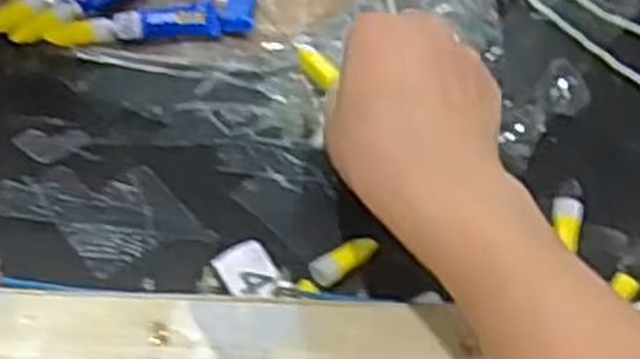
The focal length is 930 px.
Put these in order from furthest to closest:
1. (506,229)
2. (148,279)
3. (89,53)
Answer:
(89,53), (148,279), (506,229)

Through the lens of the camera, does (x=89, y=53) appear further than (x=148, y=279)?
Yes

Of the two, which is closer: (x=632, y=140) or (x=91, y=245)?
(x=91, y=245)

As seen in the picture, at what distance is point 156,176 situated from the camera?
441 millimetres

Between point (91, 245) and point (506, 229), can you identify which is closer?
point (506, 229)

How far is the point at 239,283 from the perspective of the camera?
0.411m

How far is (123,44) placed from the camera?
47.6 centimetres

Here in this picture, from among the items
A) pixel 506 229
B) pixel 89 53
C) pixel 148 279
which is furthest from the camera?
pixel 89 53

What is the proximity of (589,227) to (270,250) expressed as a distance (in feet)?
0.507

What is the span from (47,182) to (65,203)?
1.5cm

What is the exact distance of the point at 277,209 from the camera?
43.9 cm

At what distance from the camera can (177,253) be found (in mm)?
422

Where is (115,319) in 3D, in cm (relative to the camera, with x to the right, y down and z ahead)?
(-8.0, 5.5, 35.6)

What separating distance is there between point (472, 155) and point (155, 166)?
0.165m

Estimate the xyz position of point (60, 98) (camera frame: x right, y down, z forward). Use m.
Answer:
(-0.130, -0.041, 0.458)

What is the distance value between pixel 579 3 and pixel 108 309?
1.080 ft

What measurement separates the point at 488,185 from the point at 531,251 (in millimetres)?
32

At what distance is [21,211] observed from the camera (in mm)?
420

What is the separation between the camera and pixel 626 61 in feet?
1.716

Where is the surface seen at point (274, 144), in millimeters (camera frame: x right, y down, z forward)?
(-23, -17, 461)

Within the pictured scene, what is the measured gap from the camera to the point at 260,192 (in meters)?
0.444

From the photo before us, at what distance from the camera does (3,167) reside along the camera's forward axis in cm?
43.4
